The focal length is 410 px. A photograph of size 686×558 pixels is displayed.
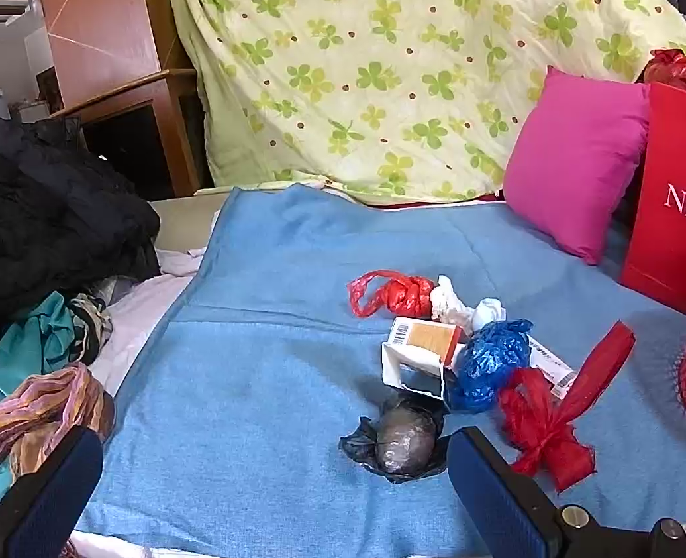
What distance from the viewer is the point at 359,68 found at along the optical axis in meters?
1.12

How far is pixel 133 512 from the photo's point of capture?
0.31 m

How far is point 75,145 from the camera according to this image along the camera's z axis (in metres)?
0.96

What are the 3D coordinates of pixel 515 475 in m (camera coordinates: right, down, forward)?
(0.043, 0.044, 0.080)

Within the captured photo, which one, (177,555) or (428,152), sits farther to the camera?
(428,152)

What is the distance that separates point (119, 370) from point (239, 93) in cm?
92.1

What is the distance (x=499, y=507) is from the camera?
0.08m

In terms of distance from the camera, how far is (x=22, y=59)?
2963 mm

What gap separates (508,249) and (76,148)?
1.17m

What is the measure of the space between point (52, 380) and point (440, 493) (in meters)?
0.46

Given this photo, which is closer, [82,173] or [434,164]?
[82,173]

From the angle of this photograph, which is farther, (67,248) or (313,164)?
(313,164)

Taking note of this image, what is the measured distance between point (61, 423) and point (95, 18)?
1188 millimetres

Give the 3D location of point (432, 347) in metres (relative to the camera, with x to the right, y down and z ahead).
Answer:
(0.090, 0.066, 0.389)

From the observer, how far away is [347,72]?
1.12 meters

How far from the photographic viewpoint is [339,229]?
0.86 m

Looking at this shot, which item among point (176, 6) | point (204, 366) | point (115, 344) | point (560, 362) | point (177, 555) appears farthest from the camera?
point (176, 6)

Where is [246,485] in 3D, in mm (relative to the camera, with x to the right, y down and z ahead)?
(-86, 196, 340)

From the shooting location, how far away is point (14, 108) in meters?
2.91

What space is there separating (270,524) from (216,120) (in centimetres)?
120.3

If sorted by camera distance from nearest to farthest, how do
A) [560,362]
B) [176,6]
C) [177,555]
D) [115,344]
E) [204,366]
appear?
[177,555]
[560,362]
[204,366]
[115,344]
[176,6]

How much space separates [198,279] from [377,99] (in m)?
0.79

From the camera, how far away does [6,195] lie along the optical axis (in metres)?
0.58
